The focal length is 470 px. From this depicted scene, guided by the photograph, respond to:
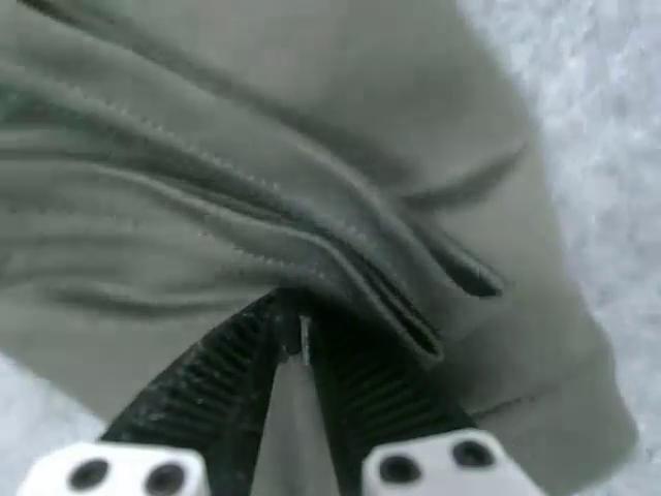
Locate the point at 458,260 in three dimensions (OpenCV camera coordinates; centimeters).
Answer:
(3.3, 0.5, 11.7)

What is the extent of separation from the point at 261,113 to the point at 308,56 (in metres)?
0.016

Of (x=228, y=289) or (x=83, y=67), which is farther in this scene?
(x=228, y=289)

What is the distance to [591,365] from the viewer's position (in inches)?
5.06

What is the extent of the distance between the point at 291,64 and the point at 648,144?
0.283 ft

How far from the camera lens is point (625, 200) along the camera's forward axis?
0.387 feet

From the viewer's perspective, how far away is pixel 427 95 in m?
0.103

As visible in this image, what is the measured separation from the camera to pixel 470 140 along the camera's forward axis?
0.107 m

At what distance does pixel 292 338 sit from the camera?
0.123 metres

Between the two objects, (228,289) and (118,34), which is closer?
(118,34)

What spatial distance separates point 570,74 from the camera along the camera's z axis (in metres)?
0.106

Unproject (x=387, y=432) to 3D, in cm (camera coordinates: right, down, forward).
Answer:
(1.1, 3.4, 8.3)

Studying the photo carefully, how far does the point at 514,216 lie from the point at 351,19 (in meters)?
0.059

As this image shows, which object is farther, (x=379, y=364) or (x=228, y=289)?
(x=228, y=289)

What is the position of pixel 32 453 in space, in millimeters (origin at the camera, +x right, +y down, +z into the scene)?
(-95, 69, 153)

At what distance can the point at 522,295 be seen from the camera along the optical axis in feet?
0.396

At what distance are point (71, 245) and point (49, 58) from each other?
4.5 cm

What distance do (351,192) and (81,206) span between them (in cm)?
6.7

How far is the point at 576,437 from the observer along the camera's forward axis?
13.7 centimetres

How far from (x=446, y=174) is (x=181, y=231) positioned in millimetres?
66

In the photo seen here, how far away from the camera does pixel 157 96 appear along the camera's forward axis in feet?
0.345
